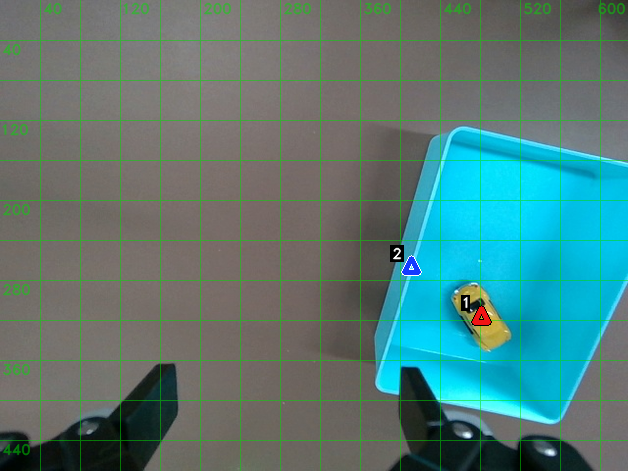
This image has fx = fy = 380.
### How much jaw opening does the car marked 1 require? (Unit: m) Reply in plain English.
Roughly 0.043 m.

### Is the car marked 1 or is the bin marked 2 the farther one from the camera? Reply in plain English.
Farther: the car

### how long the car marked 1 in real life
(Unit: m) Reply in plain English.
close to 0.101 m

